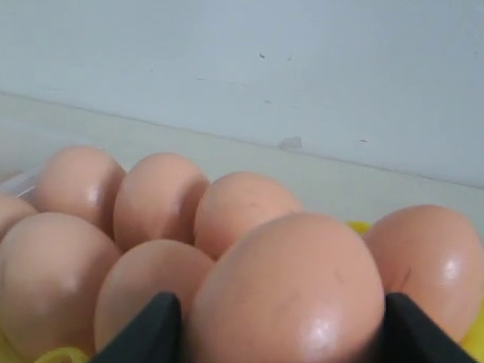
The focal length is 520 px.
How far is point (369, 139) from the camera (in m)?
0.318
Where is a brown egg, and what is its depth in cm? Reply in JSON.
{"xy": [283, 324], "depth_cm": 9.4}
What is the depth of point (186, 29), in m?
0.352
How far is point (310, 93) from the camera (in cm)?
32.3
